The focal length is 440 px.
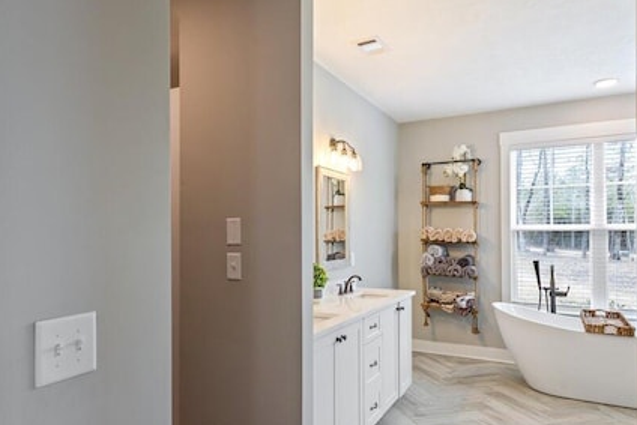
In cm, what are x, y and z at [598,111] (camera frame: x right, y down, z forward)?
(268, -95, 442)

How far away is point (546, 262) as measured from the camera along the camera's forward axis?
15.1 ft

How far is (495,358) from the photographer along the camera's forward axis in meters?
4.66

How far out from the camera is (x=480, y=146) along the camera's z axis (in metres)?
4.88

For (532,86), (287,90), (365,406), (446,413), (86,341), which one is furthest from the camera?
(532,86)

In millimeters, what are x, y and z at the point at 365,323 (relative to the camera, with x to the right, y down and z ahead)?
(291, 703, 2746)

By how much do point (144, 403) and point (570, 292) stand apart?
14.9ft

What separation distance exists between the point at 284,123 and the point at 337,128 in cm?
188

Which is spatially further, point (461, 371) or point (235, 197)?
point (461, 371)

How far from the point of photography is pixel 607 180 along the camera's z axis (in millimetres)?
4393

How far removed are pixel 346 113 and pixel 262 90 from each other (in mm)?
2042

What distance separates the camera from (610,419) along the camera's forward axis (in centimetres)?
325

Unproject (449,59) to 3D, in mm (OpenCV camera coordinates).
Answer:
(980, -1146, 3430)

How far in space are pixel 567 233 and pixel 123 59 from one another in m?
4.65

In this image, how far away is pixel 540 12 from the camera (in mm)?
2755

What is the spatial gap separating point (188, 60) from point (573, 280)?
4.17 m

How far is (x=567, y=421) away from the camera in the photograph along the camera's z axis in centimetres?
322

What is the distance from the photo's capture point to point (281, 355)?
75.7 inches

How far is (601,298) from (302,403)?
3717 mm

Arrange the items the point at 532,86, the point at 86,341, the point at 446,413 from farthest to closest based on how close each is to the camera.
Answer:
the point at 532,86, the point at 446,413, the point at 86,341

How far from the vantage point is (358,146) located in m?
4.20

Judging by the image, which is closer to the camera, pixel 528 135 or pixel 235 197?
pixel 235 197

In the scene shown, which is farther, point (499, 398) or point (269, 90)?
point (499, 398)
